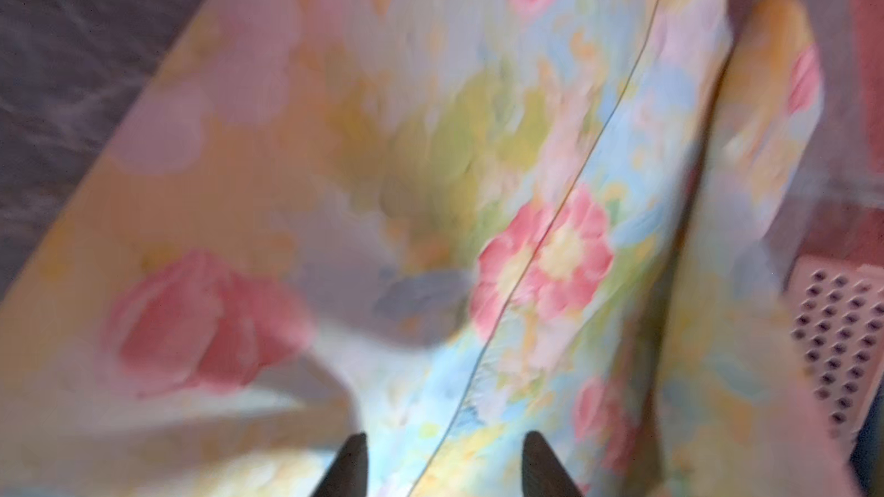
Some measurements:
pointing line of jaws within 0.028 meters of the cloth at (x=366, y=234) No
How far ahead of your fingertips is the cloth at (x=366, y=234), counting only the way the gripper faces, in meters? Close to 0.016 meters.
